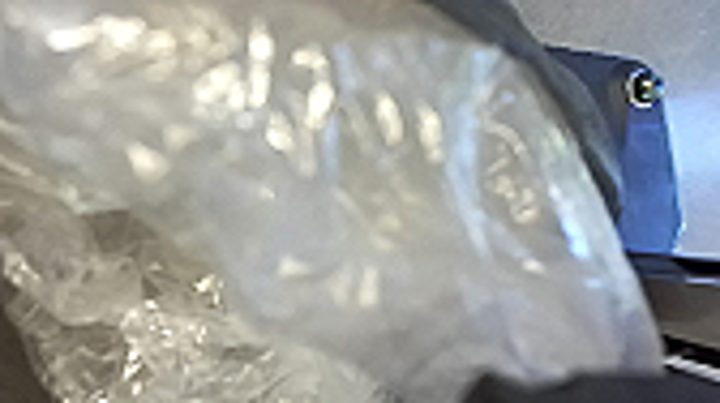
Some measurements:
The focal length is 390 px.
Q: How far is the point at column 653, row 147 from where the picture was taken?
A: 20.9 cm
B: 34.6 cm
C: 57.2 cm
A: C
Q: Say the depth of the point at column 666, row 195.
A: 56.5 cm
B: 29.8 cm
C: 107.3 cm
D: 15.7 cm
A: A
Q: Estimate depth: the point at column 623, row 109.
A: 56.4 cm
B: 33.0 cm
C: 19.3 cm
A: A
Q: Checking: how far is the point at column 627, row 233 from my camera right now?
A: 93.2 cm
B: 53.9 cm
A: B
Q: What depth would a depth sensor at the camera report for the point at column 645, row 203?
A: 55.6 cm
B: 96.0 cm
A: A
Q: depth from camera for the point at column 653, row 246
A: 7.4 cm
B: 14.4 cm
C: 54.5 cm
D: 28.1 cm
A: C
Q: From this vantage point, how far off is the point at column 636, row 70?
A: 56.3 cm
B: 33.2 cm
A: A
